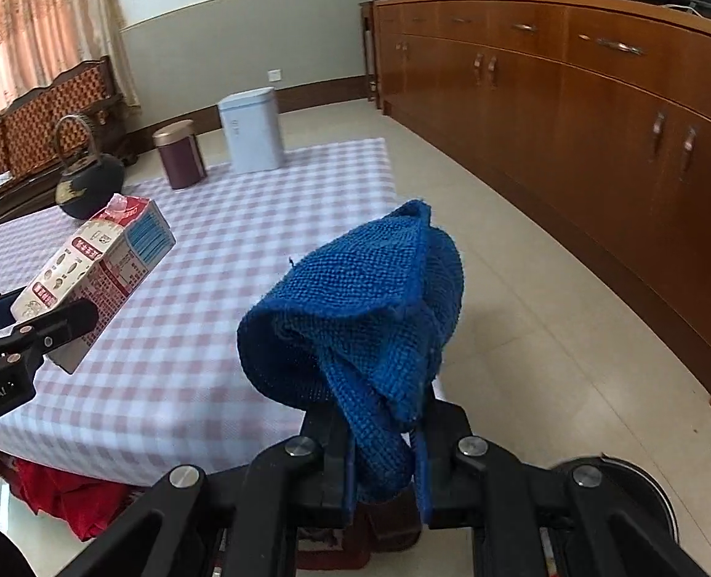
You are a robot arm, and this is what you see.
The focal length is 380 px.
How far off is the surface at (273,341) from whoever took this picture (metres)? Reply in plain English. The camera depth at the surface at (273,341) is 0.101 meters.
Calculate the distance from the surface at (513,143) to the surface at (638,464). (in metres) Reply in plain English. Going straight from the surface at (513,143) to the surface at (638,464) covers 1.021 meters.
What depth would a depth sensor at the camera report for the surface at (657,295) (metres)? Reply in plain English. The picture puts the surface at (657,295) at a depth of 0.705 meters.
what is distance of the surface at (638,464) to the camera
(in metres) Reply in plain English. The surface at (638,464) is at a depth of 0.521 meters.
Quick check: how far is the surface at (273,341) from the surface at (237,156) (metres)? Reply in plain English. The distance of the surface at (273,341) from the surface at (237,156) is about 0.524 meters.
How far off is the surface at (513,143) from whoever took this picture (metres)? Reply in plain English. Relative to the camera, the surface at (513,143) sits at a depth of 1.110 meters.
What's the distance to the surface at (397,143) from the camera position (metres)? Reply in plain English. Relative to the camera, the surface at (397,143) sits at a depth of 1.803 meters.
How far is the surface at (237,156) from me, looking through this camera (metres)? Reply in plain English. From the lens, the surface at (237,156) is about 0.547 meters away.
